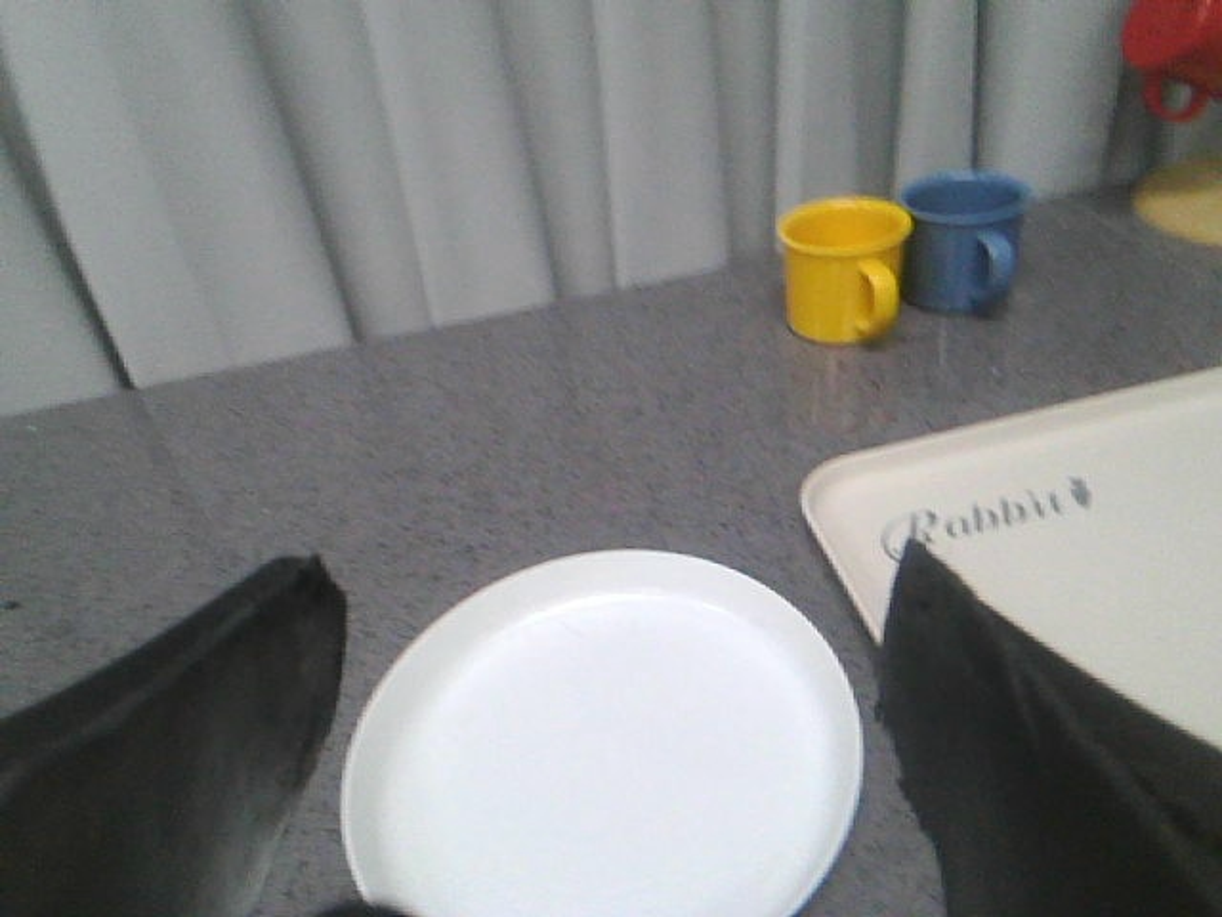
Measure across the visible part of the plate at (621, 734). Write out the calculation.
Physical size ~ 19.0 cm
Edges: (356, 733), (860, 733)
Size in the image = 860 - 356 = 504 px
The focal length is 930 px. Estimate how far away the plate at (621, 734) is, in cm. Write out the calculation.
Depth = focal length * physical size / size in the image = 930 * 19.0 / 504 = 35.1 cm
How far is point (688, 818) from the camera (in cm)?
33.8
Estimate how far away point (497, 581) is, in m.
0.454
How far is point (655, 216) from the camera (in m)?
0.670
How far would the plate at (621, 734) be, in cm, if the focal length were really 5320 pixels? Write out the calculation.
Depth = focal length * physical size / size in the image = 5320 * 19.0 / 504 = 200.6 cm
